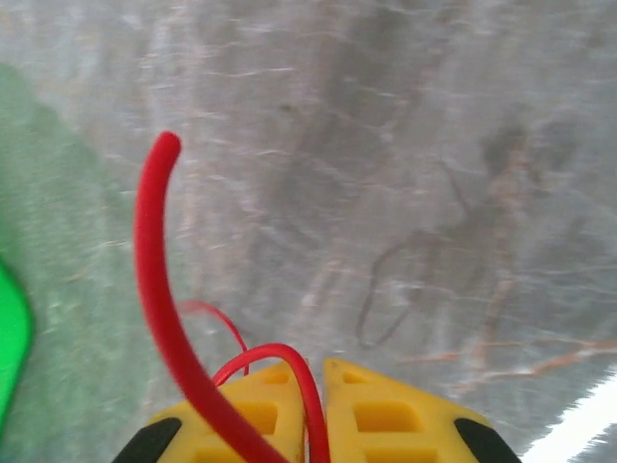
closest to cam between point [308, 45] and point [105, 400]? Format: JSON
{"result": "point [308, 45]"}

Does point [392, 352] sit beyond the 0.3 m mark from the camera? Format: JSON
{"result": false}

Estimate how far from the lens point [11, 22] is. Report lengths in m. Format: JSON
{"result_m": 0.22}

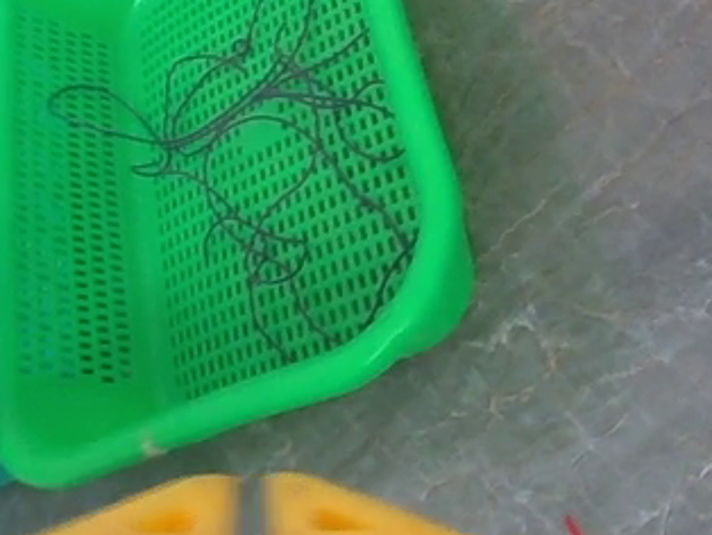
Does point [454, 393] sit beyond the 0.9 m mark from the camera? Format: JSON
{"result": false}

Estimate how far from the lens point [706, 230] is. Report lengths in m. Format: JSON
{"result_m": 0.36}

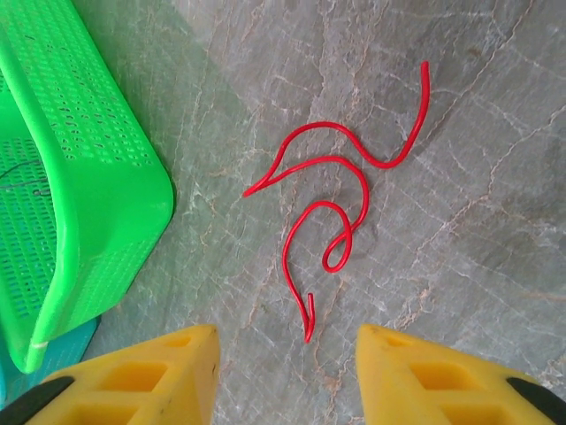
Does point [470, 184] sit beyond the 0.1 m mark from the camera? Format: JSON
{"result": true}

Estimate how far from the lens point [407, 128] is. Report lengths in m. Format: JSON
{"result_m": 0.16}

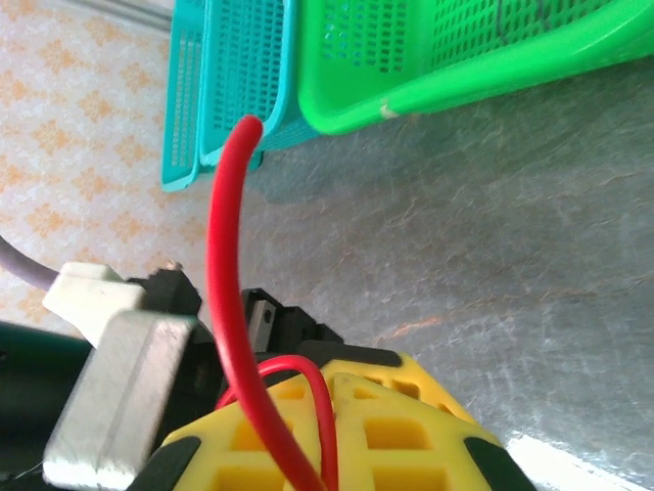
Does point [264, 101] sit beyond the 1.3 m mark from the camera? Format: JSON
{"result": false}

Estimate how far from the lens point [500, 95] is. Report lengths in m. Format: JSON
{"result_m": 0.26}

